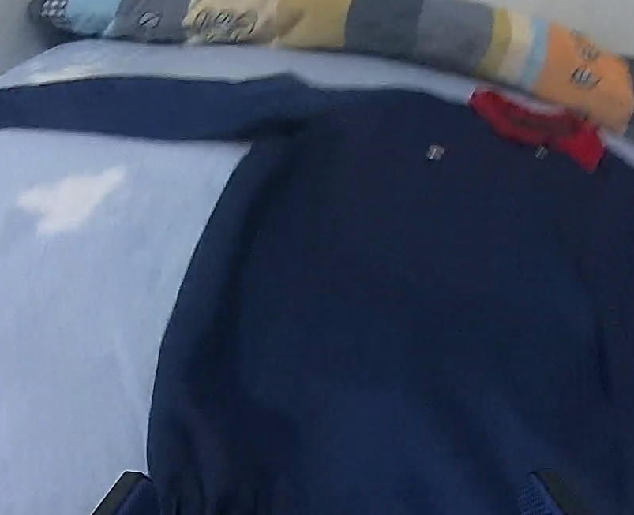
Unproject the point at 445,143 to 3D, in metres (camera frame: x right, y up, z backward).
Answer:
(0.133, 0.123, -0.498)

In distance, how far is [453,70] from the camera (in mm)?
838

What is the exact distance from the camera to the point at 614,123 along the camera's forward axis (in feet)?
2.550

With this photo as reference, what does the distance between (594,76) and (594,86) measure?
21 mm

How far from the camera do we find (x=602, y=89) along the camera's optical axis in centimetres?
77.0

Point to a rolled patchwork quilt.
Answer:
[370,16]

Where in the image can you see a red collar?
(540, 126)

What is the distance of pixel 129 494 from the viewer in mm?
90

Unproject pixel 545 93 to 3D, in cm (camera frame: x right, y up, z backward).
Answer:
(41.2, 31.6, -80.2)

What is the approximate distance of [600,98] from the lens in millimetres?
772

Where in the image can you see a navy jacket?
[457,307]

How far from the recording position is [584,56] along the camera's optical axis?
2.580 feet

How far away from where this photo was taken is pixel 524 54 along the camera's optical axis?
792mm

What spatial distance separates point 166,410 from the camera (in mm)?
227
